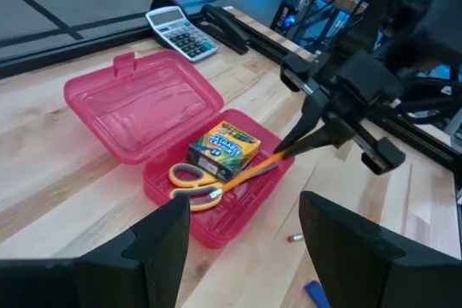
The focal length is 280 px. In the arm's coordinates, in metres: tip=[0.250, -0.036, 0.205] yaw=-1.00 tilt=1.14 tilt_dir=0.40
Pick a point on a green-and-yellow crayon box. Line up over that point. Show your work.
Green-and-yellow crayon box: pixel (222, 151)
Spot straight below the gripper: below the picture
Gap right in the picture ~ 0.057 m
Gap up in the picture ~ 0.212 m
Picture right, in the arm's axes = (cos(yaw), sin(yaw)) = (cos(-1.00), sin(-1.00)) = (0.540, -0.841)
Picture up, in the arm's axes = (-sin(yaw), cos(yaw)) = (0.841, 0.540)
Move = gap right * picture right + gap up * picture up = 0.057 * (0.540, -0.841) + 0.212 * (0.841, 0.540) = (0.209, 0.067) m
Goal = tip + move = (0.250, -0.036) + (0.209, 0.067) = (0.459, 0.031) m
Distance to move = sqrt(0.209**2 + 0.067**2) = 0.219 m
Lined up already (within 0.02 m)? 0.219 >= 0.02, so no
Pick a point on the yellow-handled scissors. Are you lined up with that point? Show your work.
Yellow-handled scissors: pixel (205, 184)
Spot straight below the gripper: below the picture
Gap right in the picture ~ 0.044 m
Gap up in the picture ~ 0.174 m
Picture right, in the arm's axes = (cos(yaw), sin(yaw)) = (cos(-1.00), sin(-1.00)) = (0.540, -0.841)
Picture up, in the arm's axes = (-sin(yaw), cos(yaw)) = (0.841, 0.540)
Move = gap right * picture right + gap up * picture up = 0.044 * (0.540, -0.841) + 0.174 * (0.841, 0.540) = (0.170, 0.057) m
Goal = tip + move = (0.250, -0.036) + (0.170, 0.057) = (0.420, 0.021) m
Distance to move = sqrt(0.170**2 + 0.057**2) = 0.179 m
Lined up (within 0.02 m)? 0.179 >= 0.02, so no
